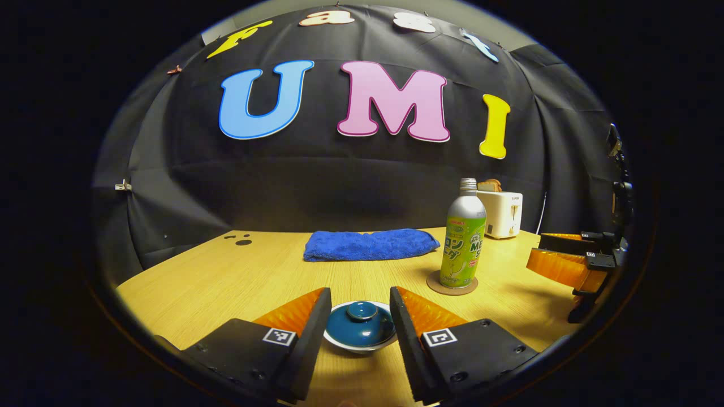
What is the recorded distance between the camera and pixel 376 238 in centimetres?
45.0

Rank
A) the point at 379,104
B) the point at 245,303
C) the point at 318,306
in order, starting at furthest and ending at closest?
the point at 379,104, the point at 245,303, the point at 318,306

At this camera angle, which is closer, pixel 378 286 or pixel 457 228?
pixel 457 228

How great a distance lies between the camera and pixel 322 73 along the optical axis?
412 mm

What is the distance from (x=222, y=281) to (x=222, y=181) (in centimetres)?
39.1

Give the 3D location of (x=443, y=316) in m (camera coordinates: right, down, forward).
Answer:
(0.050, 0.073, 0.082)

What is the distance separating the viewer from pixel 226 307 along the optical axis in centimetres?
16.6

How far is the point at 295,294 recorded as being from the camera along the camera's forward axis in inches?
9.29

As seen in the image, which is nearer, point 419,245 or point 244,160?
point 419,245

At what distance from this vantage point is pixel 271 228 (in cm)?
55.5

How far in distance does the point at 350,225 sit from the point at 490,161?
58.7 cm

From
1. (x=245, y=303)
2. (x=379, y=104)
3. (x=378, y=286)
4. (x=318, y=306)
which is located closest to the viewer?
(x=318, y=306)

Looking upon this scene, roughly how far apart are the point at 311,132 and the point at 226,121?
11.95 inches

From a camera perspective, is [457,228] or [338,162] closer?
[457,228]

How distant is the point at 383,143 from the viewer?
0.492 m

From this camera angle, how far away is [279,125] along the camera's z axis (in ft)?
1.434

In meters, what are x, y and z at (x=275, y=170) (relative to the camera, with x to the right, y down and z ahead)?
(-0.248, -0.128, 0.481)

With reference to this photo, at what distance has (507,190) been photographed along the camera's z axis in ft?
1.854

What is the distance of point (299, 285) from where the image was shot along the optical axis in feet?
0.859

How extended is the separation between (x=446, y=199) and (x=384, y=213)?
0.224 metres

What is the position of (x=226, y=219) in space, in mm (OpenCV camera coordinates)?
(-471, 39, 512)

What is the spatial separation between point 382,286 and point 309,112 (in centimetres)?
52.8
